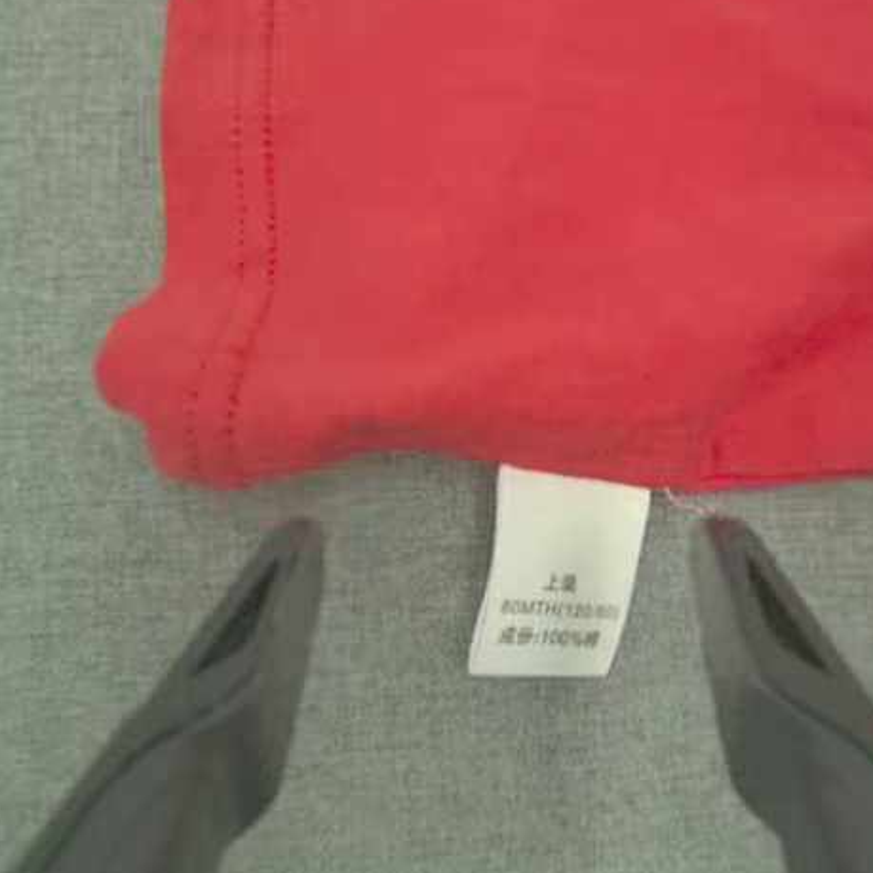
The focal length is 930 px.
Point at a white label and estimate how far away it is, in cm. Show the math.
Position in the image: (558, 571)
Endpoints: (543, 677), (575, 478)
Size in pixels = sqrt((575 - 543)^2 + (677 - 478)^2) = 202 px
Actual size ≈ 3.2 cm
Depth = focal length * actual size / size in pixels = 930 * 3.2 / 202 = 14.7 cm
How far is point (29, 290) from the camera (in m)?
0.151
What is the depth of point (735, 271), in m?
0.152
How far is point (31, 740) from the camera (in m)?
0.137
